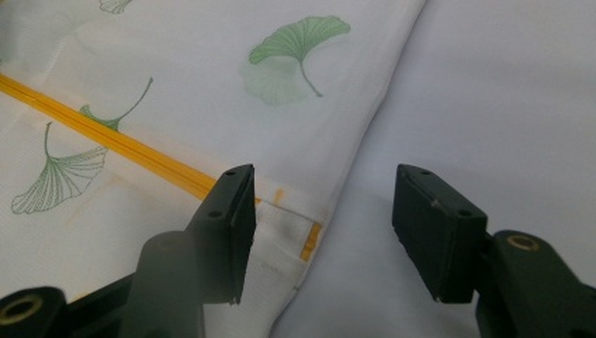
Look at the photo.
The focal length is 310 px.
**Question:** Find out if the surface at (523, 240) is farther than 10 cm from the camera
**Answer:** no

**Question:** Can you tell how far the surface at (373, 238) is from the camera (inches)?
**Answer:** 4 in.

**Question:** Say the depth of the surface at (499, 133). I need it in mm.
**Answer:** 124 mm or so.

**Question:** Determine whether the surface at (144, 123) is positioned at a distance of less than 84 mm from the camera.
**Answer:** no

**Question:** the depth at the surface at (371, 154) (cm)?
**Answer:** The depth is 13 cm.

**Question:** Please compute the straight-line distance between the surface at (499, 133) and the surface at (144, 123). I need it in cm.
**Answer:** It's about 17 cm.

